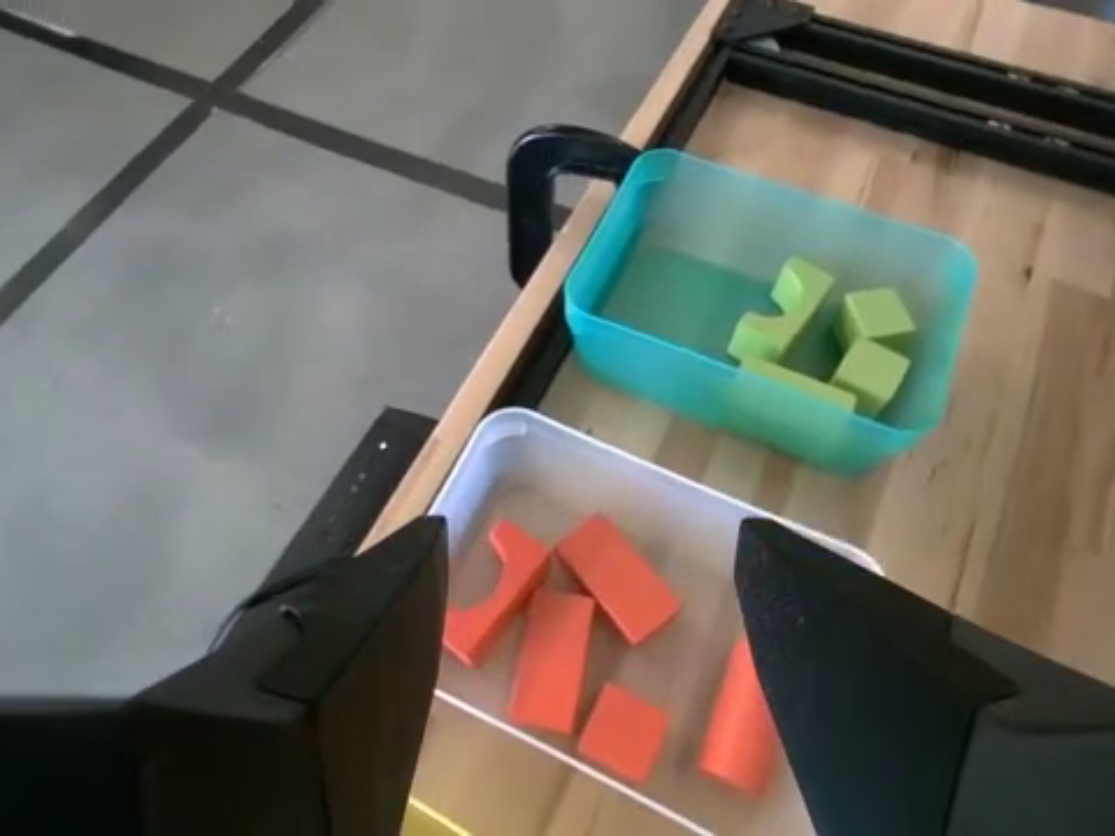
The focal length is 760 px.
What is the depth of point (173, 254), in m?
1.60
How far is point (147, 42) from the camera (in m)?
1.98
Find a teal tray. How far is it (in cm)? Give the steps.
Pixel: (700, 231)
Opposite edges: (729, 429), (804, 192)
Span in the image = sqrt((804 - 729)**2 + (429 - 192)**2) = 249 px
Physical span ~ 13.5 cm
Depth = focal length * physical span / span in the image = 760 * 13.5 / 249 = 41.2 cm
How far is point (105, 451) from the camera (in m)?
1.38
